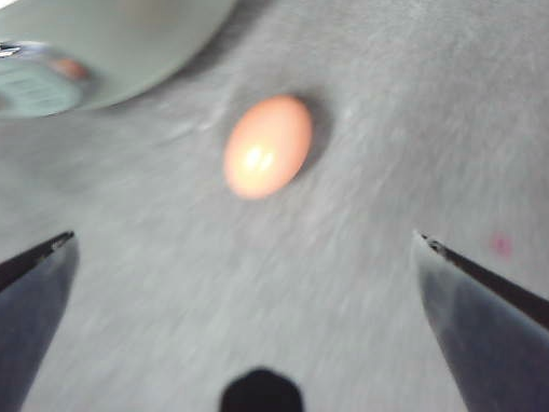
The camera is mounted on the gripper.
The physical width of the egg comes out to 4 centimeters.
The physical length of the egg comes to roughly 6 centimeters.
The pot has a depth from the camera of 24 centimeters.
